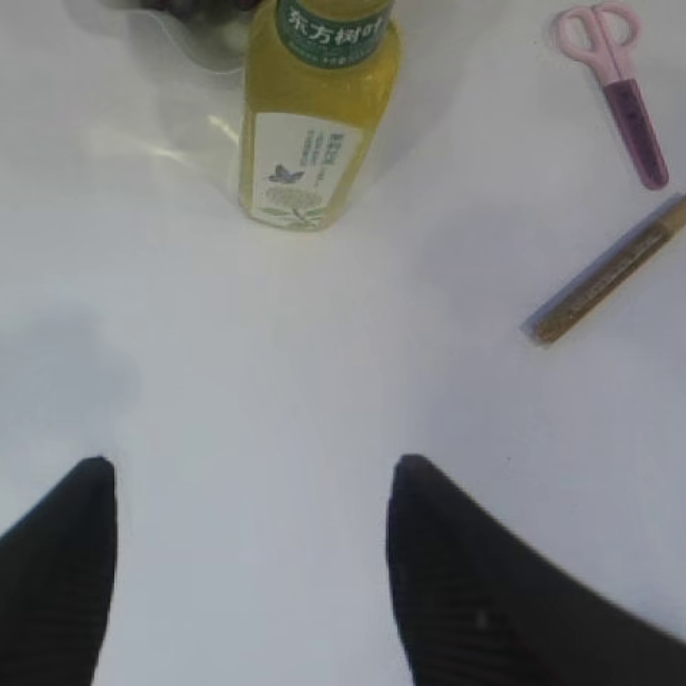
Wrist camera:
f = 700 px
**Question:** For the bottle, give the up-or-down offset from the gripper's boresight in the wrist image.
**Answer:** Relative to where the jaws point in the wrist view, the bottle is 0.068 m up.

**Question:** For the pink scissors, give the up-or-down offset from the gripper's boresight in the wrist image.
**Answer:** Relative to where the jaws point in the wrist view, the pink scissors is 0.068 m up.

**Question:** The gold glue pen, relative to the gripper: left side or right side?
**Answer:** The lateral correction needed for the gold glue pen is to the right.

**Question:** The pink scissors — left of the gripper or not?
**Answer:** No.

